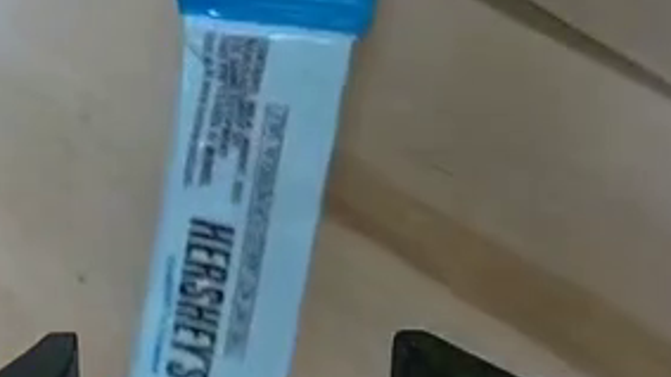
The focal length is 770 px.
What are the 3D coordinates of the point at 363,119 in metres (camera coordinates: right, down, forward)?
(0.004, -0.012, 0.140)

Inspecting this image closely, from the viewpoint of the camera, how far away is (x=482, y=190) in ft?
0.454

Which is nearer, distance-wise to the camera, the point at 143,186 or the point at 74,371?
the point at 74,371

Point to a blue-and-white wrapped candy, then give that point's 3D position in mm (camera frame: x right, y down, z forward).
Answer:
(235, 209), at (-18, 4, 135)

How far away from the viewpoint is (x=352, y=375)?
5.64 inches

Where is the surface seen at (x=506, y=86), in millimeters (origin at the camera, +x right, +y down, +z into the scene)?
(27, -17, 137)

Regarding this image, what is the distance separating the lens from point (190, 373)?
5.46 inches

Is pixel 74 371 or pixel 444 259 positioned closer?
pixel 74 371

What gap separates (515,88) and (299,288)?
48 millimetres

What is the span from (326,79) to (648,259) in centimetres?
5.9

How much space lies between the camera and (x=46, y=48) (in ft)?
0.485

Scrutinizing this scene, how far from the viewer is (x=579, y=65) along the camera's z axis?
0.135m

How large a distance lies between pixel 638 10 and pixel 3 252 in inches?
4.85

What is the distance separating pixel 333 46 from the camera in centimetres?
13.3

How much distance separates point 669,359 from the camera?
0.136 metres

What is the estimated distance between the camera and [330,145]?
0.436ft
